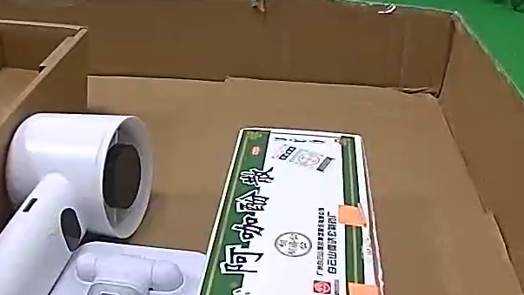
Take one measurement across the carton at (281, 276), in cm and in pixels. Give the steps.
True span: about 6.2 cm
Endpoints: (206, 270), (381, 285)
Span in the image = sqrt((381 - 206)^2 + (285 - 270)^2) = 176 px
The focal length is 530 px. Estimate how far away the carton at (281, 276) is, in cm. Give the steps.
Distance = focal length * true span / span in the image = 530 * 6.2 / 176 = 18.7 cm
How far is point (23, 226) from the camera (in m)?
0.19
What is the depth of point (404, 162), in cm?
32.8
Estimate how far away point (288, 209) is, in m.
0.22
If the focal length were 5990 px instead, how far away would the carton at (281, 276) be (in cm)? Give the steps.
Distance = focal length * true span / span in the image = 5990 * 6.2 / 176 = 211.0 cm
